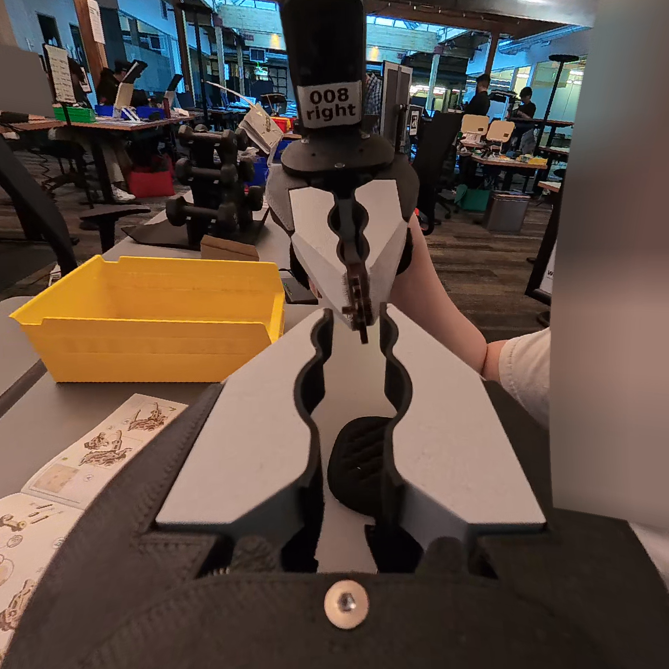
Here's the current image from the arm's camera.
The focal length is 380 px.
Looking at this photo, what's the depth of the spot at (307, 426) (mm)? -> 82
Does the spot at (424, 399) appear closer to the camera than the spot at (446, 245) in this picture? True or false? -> True
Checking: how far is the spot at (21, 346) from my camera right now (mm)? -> 581
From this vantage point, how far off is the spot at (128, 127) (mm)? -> 3655
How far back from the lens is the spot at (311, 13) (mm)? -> 194
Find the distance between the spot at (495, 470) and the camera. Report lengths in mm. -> 70
